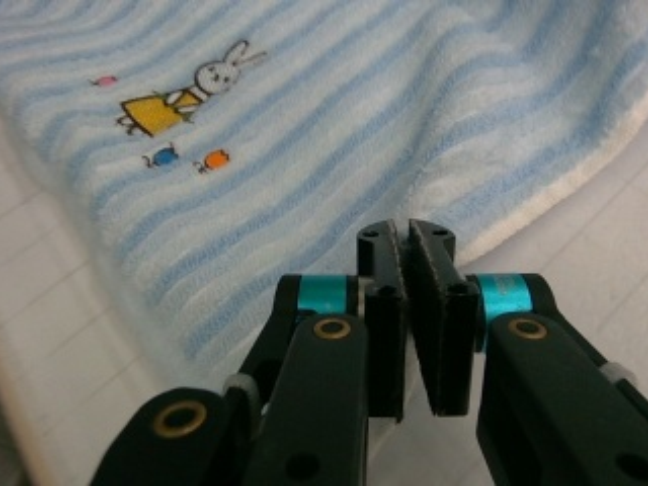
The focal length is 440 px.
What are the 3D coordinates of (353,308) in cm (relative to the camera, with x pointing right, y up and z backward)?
(0.5, -1.2, -7.9)

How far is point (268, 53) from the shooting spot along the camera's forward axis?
173 millimetres

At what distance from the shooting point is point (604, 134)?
5.04 inches

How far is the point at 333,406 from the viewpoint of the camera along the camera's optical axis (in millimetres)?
52

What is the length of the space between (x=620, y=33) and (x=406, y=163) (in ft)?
0.264

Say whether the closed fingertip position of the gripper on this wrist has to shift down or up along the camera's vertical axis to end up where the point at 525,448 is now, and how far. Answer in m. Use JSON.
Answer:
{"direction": "down", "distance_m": 0.021}

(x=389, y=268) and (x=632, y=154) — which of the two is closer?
(x=389, y=268)

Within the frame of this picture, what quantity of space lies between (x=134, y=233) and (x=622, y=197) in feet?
0.493

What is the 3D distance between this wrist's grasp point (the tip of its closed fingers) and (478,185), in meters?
0.033

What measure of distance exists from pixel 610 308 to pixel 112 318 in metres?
0.139

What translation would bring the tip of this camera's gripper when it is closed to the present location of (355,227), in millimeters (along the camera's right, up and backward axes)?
(-8, 11, -18)

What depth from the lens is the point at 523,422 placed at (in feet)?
0.182

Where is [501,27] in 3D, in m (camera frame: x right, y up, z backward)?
(0.065, 0.080, -0.157)

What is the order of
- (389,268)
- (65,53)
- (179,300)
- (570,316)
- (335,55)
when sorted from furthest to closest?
(65,53) > (335,55) > (179,300) > (570,316) > (389,268)

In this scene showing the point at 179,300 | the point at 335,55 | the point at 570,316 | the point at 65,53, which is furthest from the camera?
the point at 65,53

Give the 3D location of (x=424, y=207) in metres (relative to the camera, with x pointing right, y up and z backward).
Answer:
(0.025, 0.009, -0.110)

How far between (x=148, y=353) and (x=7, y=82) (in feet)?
0.462

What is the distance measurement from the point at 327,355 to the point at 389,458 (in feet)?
0.185

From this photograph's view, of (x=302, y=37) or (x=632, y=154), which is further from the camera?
(x=302, y=37)

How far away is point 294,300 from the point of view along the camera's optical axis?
8.1cm

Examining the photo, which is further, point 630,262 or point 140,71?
point 140,71

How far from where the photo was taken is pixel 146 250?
0.143 meters

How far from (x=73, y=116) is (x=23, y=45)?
6.1 cm

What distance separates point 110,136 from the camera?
16.6cm

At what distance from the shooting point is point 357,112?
0.153 meters

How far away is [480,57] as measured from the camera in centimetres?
14.8

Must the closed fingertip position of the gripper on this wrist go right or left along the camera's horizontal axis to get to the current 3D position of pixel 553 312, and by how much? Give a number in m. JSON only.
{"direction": "right", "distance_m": 0.023}
